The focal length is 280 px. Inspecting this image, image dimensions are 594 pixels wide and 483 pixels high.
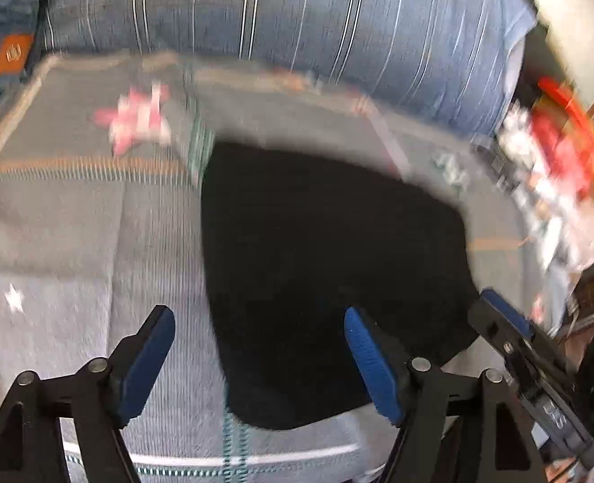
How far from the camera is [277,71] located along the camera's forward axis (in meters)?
0.36

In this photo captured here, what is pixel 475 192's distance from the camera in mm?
437

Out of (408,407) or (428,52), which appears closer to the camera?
(408,407)

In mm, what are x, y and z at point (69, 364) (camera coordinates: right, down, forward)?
(-137, 79, 115)

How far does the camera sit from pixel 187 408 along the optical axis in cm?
13.6

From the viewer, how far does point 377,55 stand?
365mm

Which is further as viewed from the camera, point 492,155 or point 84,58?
point 492,155

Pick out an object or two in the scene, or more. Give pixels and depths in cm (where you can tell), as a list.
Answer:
- black fabric pants (332,251)
- large blue plaid cushion (296,26): 31.3 cm

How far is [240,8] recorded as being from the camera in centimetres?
27.4

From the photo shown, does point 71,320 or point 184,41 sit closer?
point 71,320

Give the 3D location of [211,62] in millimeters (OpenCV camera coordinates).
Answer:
(-116, -260, 324)

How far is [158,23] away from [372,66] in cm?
33.9

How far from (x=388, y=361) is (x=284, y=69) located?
0.42m

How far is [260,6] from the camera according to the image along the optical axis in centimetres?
27.9

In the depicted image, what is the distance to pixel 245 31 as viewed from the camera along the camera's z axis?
30.3 cm

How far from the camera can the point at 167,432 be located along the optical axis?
4.84 inches

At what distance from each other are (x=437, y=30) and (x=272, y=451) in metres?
0.61

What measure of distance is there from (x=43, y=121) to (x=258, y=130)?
0.836 ft
